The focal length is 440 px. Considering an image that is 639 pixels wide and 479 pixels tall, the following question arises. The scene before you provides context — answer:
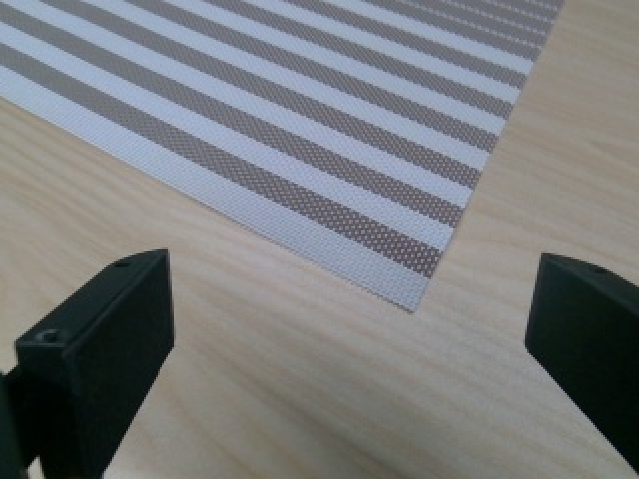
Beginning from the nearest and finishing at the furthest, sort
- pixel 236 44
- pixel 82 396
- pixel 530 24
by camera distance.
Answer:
pixel 82 396
pixel 236 44
pixel 530 24

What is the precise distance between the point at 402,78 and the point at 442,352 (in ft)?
0.429

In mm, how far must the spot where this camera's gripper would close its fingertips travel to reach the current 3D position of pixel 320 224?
54

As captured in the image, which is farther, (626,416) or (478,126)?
(478,126)

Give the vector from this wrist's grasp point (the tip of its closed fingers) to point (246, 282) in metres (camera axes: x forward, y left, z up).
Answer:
(0.040, 0.031, -0.009)

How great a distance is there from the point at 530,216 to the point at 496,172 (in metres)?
0.023

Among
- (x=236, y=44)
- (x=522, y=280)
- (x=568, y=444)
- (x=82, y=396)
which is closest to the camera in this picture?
(x=82, y=396)

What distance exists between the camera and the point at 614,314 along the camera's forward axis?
0.074 metres

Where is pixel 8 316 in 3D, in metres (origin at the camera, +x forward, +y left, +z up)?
(0.142, 0.105, -0.026)

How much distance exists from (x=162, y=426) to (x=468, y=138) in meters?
0.163

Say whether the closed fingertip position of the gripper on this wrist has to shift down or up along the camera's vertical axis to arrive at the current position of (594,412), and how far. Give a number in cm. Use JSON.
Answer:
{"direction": "down", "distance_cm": 2.5}

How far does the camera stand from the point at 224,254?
0.157m

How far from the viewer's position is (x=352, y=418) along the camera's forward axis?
133 millimetres

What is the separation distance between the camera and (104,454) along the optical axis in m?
0.068

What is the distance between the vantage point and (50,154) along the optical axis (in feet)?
0.574

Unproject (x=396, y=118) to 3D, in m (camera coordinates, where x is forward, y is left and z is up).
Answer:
(0.195, -0.034, 0.054)

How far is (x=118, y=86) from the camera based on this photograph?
19.6 centimetres

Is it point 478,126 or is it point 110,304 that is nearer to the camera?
point 110,304

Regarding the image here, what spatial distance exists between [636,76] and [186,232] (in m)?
0.227

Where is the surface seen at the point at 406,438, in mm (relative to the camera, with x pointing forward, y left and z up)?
(132, -26, -60)

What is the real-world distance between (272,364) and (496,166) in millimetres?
123

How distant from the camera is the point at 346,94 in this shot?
0.660 ft

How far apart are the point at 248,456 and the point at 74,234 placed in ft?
0.331

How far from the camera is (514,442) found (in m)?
0.133

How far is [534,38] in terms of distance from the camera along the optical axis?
229 millimetres

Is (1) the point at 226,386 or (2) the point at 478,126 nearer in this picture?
(1) the point at 226,386

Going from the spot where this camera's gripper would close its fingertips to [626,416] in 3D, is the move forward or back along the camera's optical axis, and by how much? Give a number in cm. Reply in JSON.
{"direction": "back", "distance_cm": 4.0}
